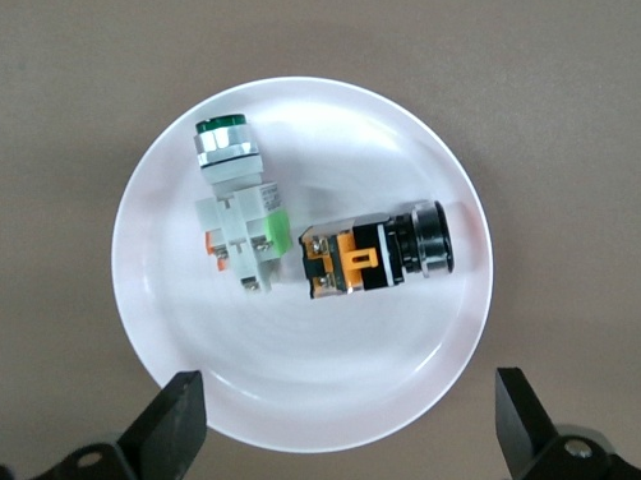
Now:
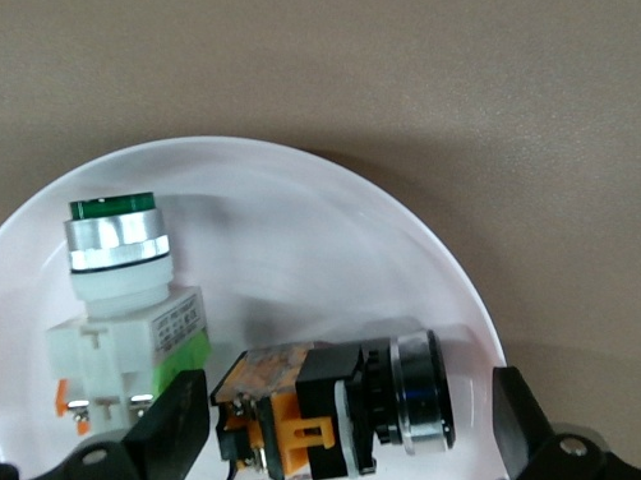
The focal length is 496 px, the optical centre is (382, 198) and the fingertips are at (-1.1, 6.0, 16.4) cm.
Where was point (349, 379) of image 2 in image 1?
[386, 224]
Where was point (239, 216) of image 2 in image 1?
[302, 134]
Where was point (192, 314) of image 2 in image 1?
[277, 196]
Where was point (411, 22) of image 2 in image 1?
[418, 0]
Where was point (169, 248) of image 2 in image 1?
[258, 151]
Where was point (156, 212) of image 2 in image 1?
[248, 126]
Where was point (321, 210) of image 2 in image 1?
[359, 127]
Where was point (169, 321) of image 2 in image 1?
[267, 193]
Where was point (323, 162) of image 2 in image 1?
[362, 91]
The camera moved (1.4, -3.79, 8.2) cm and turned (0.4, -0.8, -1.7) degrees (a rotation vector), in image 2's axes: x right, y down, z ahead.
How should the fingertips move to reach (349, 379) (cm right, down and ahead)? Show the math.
In image 1: (386, 224)
Lens distortion: small
With the camera's turn undone = (386, 224) rotated by (-0.4, 0.8, 1.7) degrees = (392, 228)
Disparity in y = 228 - 379 = -151 px
Pixels from centre = 228 - 198 = 30 px
Depth = (focal length × move down - pixels from centre × move ahead) / disparity = (496 × (-3.79) - 30 × 8.2) / (-151) = (-1879.84 - 246) / (-151) = -2125.84 / (-151) = 14.1 cm
Right of the camera = (x - centre x) × depth / focal length = (349 - 382) × 14.1 / 496 = -0.9 cm
Down from the camera = (y - centre y) × depth / focal length = (379 - 198) × 14.1 / 496 = 5.1 cm
Offset = (right, down, depth) - fingertips = (-0.9, 5.1, 14.1) - (-1.1, 6.0, 16.4) = (0.2, -0.9, -2.3) cm
Would the fingertips close on that exact spot? maybe
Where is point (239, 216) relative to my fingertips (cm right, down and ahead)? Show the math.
In image 1: (302, 134)
Lens distortion: small
With the camera's turn undone = (302, 134) rotated by (-0.4, 0.8, 1.7) degrees = (311, 135)
Disparity in y = 135 - 216 = -81 px
Pixels from centre = 135 - 198 = -63 px
Depth = (focal length × move down - pixels from centre × move ahead) / disparity = (496 × (-3.79) - (-63) × 8.2) / (-81) = (-1879.84 - (-516.6)) / (-81) = -1363.24 / (-81) = 16.8 cm
Right of the camera = (x - centre x) × depth / focal length = (239 - 382) × 16.8 / 496 = -4.8 cm
Down from the camera = (y - centre y) × depth / focal length = (216 - 198) × 16.8 / 496 = 0.6 cm
Offset = (right, down, depth) - fingertips = (-4.8, 0.6, 16.8) - (-1.1, 6.0, 16.4) = (-3.7, -5.4, 0.4) cm
Would the fingertips close on that exact spot? no
